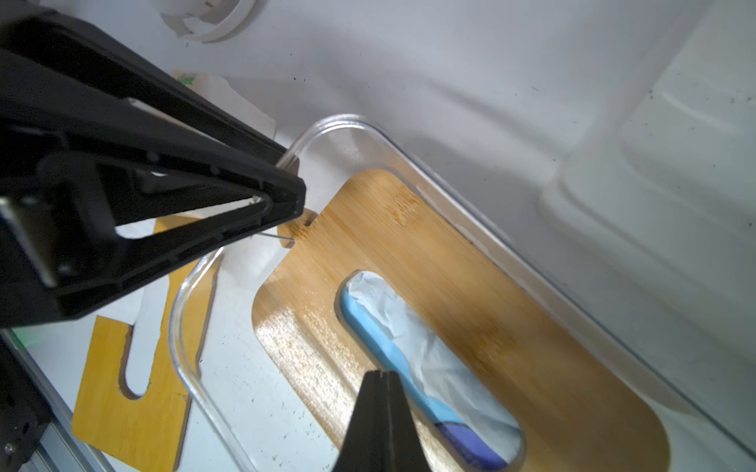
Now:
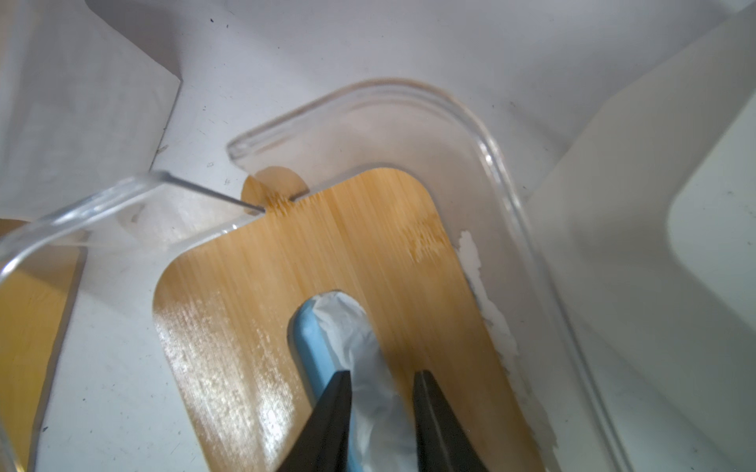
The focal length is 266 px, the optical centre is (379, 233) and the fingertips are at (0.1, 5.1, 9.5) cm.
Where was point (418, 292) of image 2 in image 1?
[412, 245]
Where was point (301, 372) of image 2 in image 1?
[354, 336]
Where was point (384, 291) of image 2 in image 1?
[387, 256]
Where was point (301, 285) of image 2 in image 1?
[332, 276]
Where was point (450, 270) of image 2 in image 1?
[429, 218]
